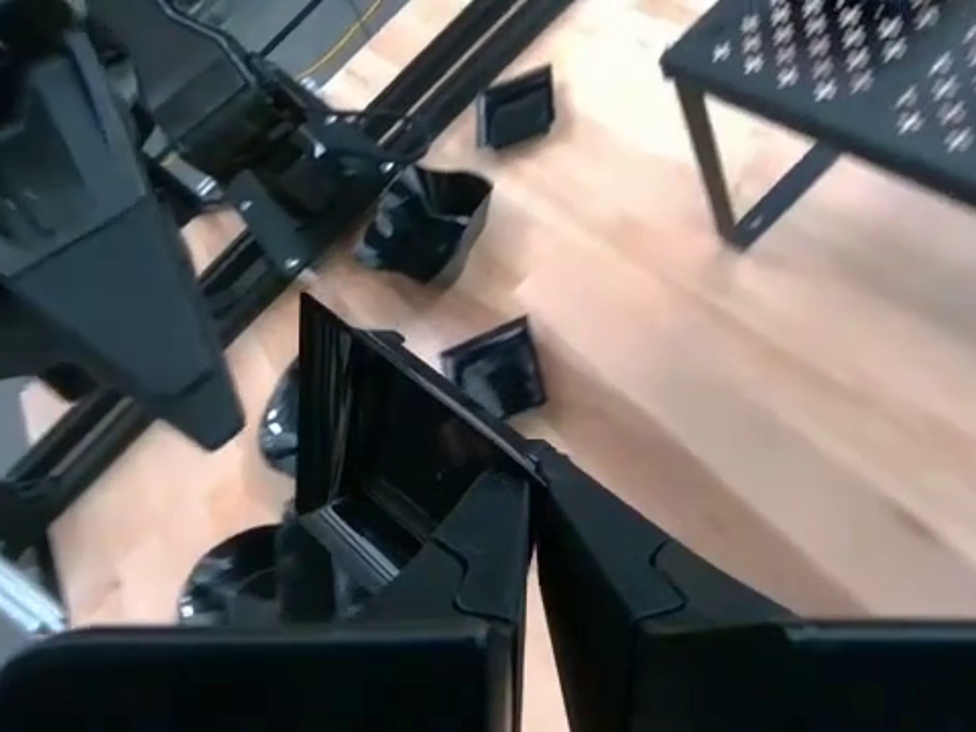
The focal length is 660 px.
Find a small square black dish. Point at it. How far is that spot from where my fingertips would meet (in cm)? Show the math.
Where the fingertips would meet: pixel (538, 477), depth ≈ 10.9 cm
Small square black dish: pixel (517, 104), depth ≈ 49.8 cm
Ahead = object depth - fingertip depth = 49.8 - 10.9 = 38.9 cm
Right of the fingertips ≈ 2.2 cm
Down from the fingertips ≈ -21.6 cm
Straight-line distance = √(ahead² + right² + down²) = √(38.9² + 2.2² + (-21.6)²) = 44.5 cm
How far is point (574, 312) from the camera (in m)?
0.41
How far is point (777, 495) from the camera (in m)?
0.31
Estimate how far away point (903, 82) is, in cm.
22.3
